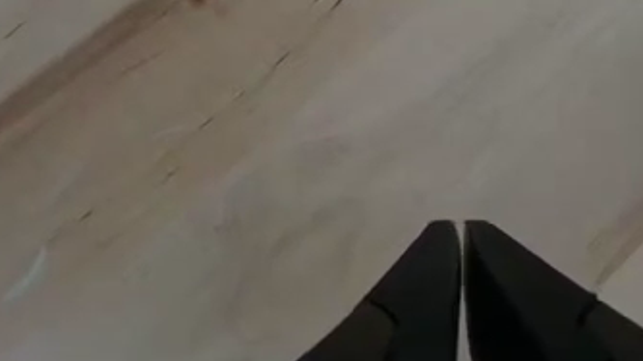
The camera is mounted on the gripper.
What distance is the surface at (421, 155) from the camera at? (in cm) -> About 16.8 cm
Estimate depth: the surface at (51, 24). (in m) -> About 0.156 m
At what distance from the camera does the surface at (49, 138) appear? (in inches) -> About 6.2 in
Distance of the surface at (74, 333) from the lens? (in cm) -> About 15.9 cm
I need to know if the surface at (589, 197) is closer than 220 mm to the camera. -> Yes
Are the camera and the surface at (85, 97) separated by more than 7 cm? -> Yes
